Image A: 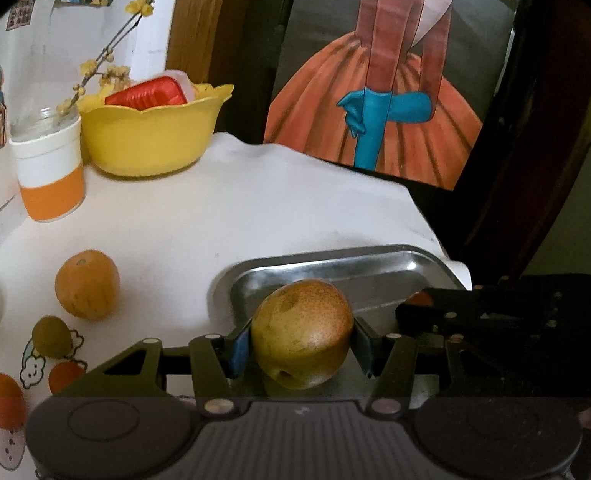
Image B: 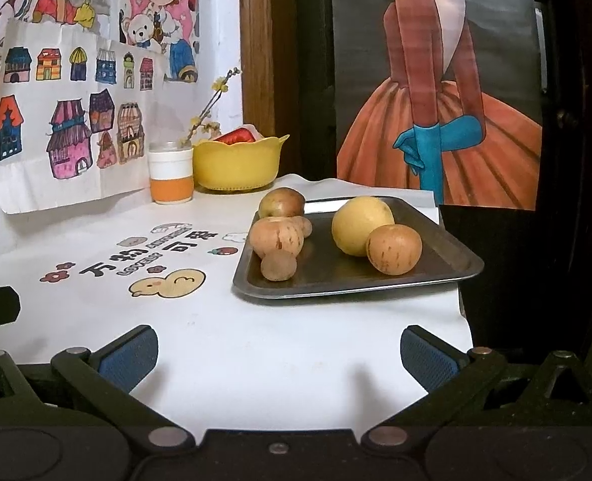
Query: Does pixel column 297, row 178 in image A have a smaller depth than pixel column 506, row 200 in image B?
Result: yes
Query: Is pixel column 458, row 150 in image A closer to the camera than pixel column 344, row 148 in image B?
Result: yes
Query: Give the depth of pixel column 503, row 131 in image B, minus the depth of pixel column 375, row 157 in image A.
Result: 170mm
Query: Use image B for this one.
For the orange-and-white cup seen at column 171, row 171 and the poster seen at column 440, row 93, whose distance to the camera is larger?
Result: the poster
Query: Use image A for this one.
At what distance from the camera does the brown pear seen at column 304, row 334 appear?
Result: 116mm
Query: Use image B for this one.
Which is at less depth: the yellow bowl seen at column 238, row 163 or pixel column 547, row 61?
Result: the yellow bowl seen at column 238, row 163
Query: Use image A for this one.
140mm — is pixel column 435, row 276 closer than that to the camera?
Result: no
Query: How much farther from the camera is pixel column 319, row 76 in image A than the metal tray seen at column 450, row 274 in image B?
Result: 319mm
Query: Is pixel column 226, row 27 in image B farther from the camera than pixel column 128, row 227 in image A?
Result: yes
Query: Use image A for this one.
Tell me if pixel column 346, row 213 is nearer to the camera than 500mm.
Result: yes
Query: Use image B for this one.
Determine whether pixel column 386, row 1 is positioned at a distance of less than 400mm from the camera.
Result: no
